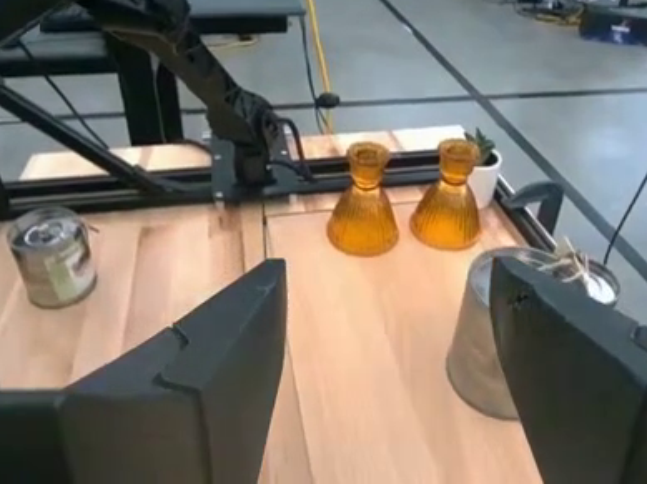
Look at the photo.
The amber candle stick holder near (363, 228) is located 389 millimeters from the end effector's fingertips.
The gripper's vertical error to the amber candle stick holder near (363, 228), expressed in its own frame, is 155 millimeters down.
